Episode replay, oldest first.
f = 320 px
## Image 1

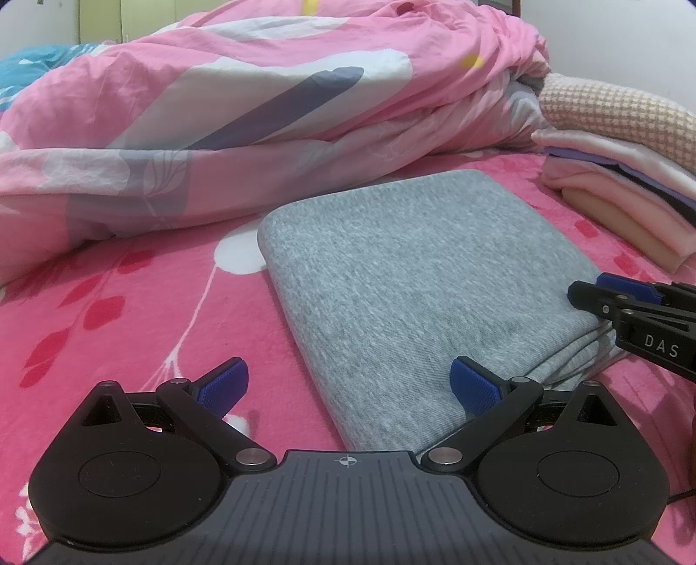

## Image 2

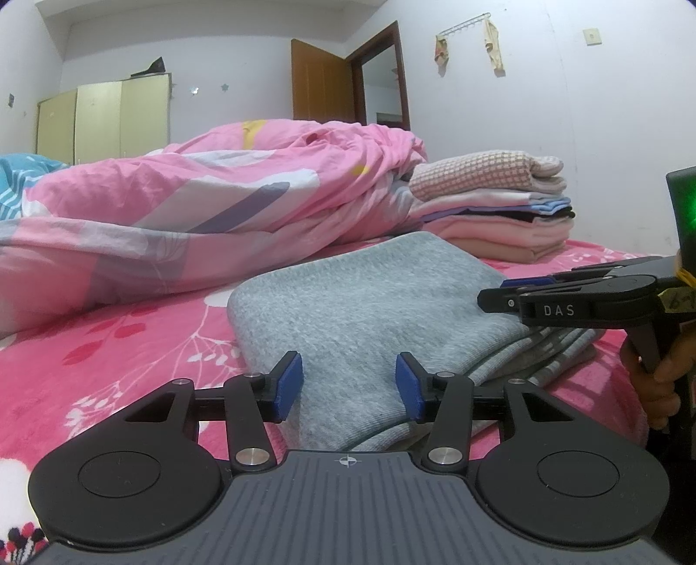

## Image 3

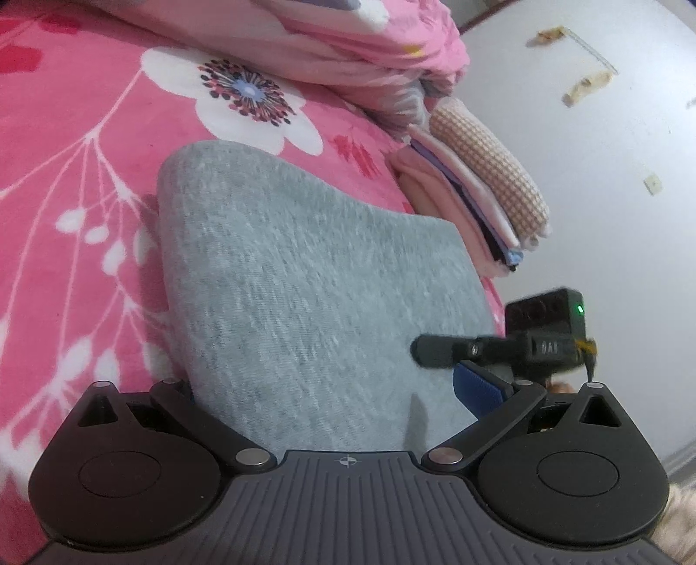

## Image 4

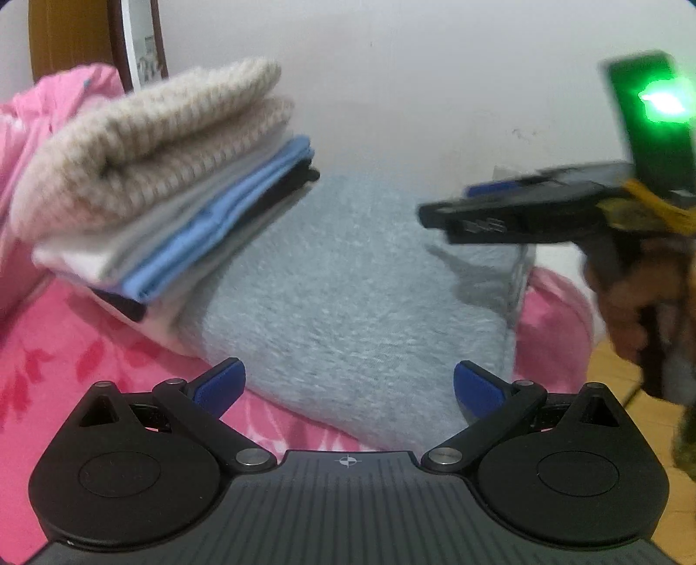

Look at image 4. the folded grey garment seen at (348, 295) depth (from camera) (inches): 8.6
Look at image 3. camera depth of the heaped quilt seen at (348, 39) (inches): 14.0
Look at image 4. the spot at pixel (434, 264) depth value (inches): 9.2
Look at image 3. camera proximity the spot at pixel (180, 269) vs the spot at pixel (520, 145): spot at pixel (180, 269)
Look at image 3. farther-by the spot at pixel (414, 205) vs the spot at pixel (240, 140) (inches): 14.2
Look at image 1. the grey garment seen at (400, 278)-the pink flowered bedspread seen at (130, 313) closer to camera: grey garment
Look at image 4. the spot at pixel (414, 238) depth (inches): 10.3
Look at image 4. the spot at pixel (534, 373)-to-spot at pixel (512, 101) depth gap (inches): 23.0
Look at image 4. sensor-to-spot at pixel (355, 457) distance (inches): 2.4
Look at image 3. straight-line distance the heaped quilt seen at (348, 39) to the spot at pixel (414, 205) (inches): 13.4
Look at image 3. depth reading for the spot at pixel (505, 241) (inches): 19.1
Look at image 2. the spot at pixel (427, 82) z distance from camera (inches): 79.0
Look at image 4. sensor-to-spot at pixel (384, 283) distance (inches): 8.8
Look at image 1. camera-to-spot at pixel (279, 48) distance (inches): 13.2
